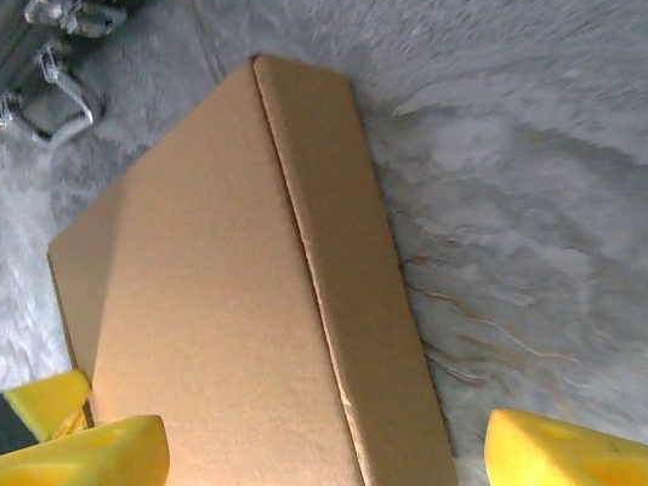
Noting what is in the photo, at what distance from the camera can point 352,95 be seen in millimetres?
159

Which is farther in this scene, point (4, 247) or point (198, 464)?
point (4, 247)

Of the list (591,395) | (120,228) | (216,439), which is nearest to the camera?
(591,395)

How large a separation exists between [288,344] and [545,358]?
2.84 inches

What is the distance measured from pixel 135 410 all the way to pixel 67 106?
0.227 metres

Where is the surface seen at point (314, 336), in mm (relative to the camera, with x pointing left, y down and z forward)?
(3, 26, 130)

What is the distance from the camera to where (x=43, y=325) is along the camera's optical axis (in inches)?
17.24

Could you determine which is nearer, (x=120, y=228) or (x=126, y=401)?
(x=120, y=228)

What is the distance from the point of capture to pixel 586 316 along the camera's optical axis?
0.121 meters

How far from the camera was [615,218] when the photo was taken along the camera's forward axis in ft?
0.375

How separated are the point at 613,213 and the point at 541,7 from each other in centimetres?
5.5

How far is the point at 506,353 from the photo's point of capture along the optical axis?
13.7cm

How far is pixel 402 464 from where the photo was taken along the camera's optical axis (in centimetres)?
13.3

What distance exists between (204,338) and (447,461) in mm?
92

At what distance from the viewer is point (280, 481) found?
14.9cm

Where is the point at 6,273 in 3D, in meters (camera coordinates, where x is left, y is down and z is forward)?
(0.341, 0.033, 0.502)

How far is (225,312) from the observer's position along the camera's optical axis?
0.158 metres

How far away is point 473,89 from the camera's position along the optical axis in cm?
13.5

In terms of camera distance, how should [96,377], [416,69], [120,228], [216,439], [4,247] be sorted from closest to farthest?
[416,69], [216,439], [120,228], [96,377], [4,247]

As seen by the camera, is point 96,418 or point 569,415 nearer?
point 569,415

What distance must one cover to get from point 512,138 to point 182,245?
0.115 meters

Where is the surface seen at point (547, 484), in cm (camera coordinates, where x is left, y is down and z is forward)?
(-3.3, 3.6, 6.9)

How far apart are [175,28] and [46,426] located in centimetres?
21.4
